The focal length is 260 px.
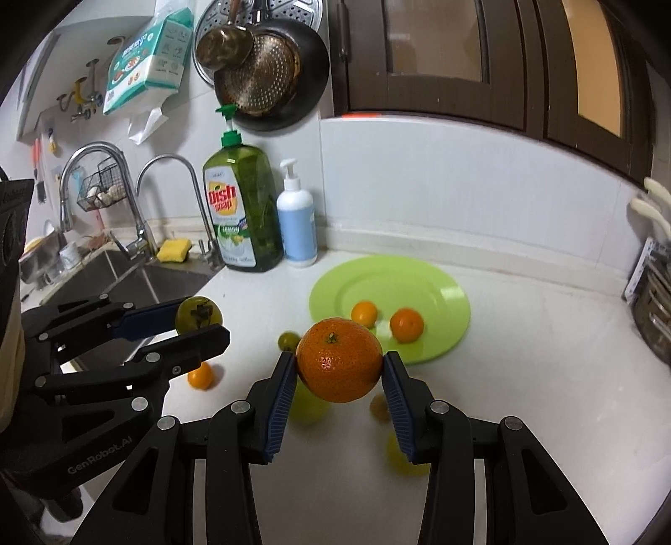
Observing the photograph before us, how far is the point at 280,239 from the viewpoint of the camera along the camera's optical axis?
1.507 feet

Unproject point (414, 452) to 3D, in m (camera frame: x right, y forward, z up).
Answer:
(0.022, 0.062, -0.048)

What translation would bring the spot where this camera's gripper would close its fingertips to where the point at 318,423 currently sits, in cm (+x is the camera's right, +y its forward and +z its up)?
(-2.2, 10.0, -9.6)

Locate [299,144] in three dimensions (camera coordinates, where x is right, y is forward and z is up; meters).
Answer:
(-0.071, 0.406, 0.256)

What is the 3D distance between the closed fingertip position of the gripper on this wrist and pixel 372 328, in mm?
201

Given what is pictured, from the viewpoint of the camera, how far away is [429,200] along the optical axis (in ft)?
1.330

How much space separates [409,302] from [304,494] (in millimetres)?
279

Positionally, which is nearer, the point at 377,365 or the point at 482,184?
the point at 377,365

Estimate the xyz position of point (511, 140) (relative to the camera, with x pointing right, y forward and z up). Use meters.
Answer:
(0.274, 0.293, 0.235)

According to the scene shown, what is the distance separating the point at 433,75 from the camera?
0.320 meters

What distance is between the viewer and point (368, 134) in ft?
1.203

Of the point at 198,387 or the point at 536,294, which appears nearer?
the point at 198,387

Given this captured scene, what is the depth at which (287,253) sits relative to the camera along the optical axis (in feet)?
1.440

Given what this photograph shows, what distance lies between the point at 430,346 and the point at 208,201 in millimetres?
404

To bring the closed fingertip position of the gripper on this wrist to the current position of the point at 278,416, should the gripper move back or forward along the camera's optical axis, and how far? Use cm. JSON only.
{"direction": "back", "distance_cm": 4.9}

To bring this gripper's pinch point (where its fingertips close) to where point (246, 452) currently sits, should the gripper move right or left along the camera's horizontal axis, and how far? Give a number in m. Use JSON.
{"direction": "left", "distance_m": 0.029}

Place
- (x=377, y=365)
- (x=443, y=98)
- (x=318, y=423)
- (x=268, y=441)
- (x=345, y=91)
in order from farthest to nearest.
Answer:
(x=345, y=91), (x=443, y=98), (x=318, y=423), (x=377, y=365), (x=268, y=441)

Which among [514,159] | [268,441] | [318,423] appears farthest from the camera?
[514,159]

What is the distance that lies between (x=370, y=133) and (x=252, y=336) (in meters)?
0.359

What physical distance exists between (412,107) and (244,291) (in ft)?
1.446

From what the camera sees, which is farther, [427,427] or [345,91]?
[345,91]

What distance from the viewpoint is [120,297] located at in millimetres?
454

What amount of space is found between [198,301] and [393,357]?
0.349 feet

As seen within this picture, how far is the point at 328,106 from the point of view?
15.20 inches

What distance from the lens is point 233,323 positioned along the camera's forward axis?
13.66 inches

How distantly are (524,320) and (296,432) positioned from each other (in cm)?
34.7

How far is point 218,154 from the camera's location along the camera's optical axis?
1.110ft
